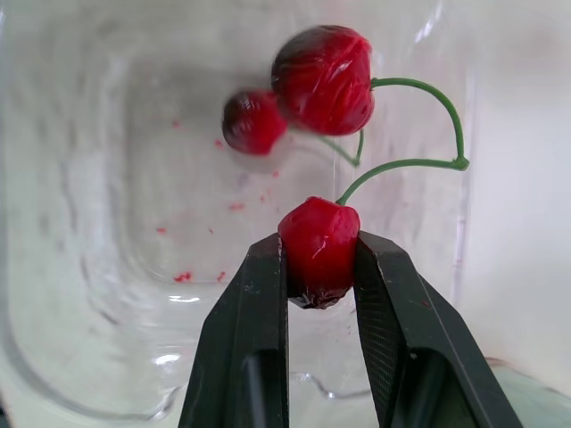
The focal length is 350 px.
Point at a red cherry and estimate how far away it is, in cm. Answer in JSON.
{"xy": [319, 231], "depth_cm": 8.3}
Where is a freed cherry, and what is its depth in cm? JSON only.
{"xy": [322, 67], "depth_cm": 8.8}
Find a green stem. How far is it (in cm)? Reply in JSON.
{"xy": [353, 160], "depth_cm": 18.2}
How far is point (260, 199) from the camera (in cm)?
17.8
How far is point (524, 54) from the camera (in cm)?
19.7
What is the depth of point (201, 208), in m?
0.173
